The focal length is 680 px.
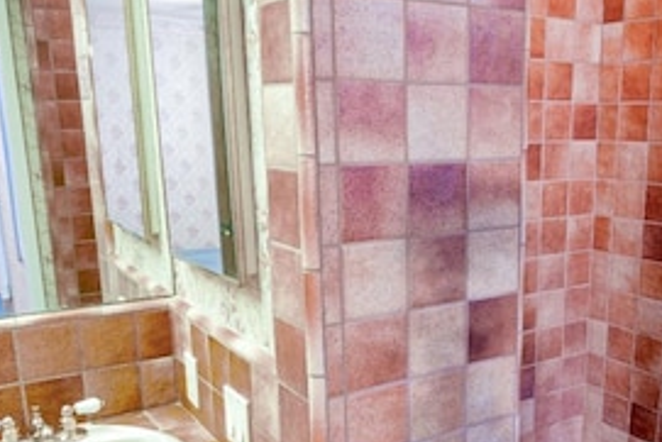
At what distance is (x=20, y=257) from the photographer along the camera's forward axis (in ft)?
5.37

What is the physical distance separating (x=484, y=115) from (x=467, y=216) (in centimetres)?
16

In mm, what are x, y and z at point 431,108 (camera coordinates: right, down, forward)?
(153, -161, 1004)

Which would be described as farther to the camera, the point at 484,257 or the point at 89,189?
the point at 89,189

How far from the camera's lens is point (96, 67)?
1.70 m

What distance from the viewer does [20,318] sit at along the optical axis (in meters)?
1.57

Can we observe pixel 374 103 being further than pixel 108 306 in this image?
No

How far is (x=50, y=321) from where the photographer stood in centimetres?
158

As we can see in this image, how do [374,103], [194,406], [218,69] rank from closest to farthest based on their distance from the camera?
1. [374,103]
2. [218,69]
3. [194,406]

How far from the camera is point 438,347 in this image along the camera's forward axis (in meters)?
1.05

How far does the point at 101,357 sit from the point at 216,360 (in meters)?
0.34

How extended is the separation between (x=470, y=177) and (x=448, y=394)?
349 millimetres

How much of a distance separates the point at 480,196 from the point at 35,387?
106 centimetres

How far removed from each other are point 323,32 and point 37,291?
99 centimetres

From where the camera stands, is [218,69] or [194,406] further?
[194,406]

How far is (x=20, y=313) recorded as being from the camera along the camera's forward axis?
1575 millimetres

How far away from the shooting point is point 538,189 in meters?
1.86

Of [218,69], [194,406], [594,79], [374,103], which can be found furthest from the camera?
[594,79]

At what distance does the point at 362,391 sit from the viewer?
1007 millimetres

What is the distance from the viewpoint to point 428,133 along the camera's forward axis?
3.30 ft

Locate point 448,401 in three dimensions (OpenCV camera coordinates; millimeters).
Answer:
(192, 293, 1068)

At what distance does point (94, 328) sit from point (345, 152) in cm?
90

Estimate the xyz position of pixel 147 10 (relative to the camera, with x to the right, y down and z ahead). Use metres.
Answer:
(-0.35, -0.42, 1.56)
